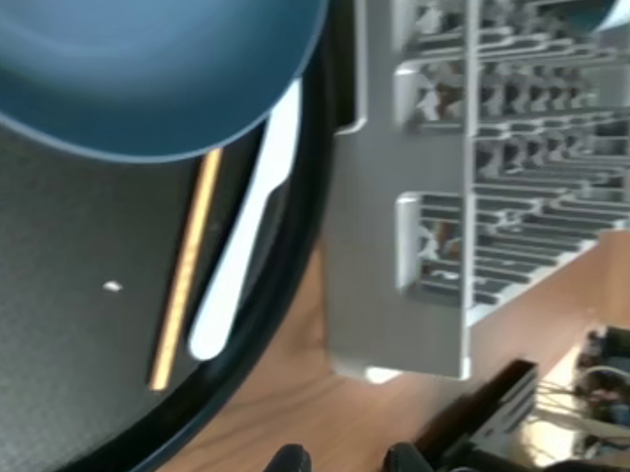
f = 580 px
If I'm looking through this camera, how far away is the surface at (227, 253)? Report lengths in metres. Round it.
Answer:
The camera is 0.30 metres from the surface at (227, 253).
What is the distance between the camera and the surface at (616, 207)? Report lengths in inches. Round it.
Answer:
I'd estimate 26 inches.
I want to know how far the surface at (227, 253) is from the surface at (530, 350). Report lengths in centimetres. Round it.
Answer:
Around 50 centimetres.
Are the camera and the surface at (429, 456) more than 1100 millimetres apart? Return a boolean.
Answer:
False
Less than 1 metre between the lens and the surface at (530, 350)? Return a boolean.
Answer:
True
